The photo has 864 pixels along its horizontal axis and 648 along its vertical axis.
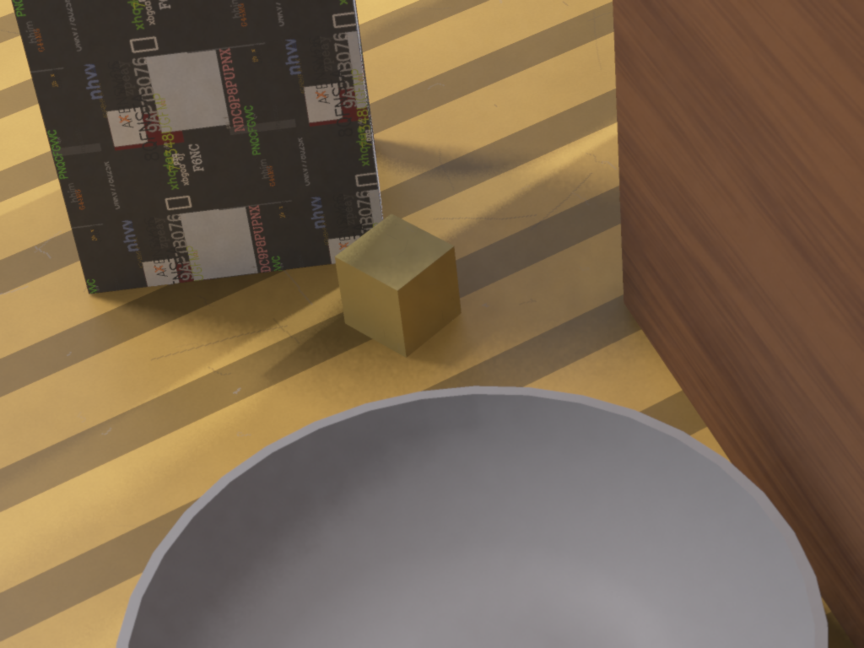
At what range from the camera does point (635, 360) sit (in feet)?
2.045

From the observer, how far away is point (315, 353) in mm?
638

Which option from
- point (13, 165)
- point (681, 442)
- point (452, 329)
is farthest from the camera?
point (13, 165)

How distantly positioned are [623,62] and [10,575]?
0.220 metres

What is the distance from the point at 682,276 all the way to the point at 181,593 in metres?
0.163

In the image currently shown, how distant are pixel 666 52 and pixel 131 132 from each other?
0.568 ft

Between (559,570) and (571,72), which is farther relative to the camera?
(571,72)

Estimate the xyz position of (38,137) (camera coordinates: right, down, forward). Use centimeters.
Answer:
(-13.7, -6.5, 73.3)

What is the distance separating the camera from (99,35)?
60.3cm

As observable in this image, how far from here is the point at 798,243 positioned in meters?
0.494

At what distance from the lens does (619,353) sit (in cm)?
62.6

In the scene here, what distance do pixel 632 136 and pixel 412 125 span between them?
0.147 meters

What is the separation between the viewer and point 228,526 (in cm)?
54.5

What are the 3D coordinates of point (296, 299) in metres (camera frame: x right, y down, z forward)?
(-0.042, -0.008, 0.657)

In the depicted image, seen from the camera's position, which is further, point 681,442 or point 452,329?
point 452,329

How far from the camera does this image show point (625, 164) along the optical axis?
0.601m

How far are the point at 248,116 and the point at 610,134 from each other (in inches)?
5.47

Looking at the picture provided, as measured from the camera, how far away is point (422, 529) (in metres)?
0.564

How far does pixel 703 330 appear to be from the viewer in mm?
579

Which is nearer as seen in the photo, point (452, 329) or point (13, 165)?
point (452, 329)

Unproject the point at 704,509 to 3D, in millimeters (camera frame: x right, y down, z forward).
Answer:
(70, 47, 539)

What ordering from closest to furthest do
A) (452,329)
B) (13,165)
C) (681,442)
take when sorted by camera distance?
(681,442) < (452,329) < (13,165)

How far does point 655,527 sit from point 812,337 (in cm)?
7.5
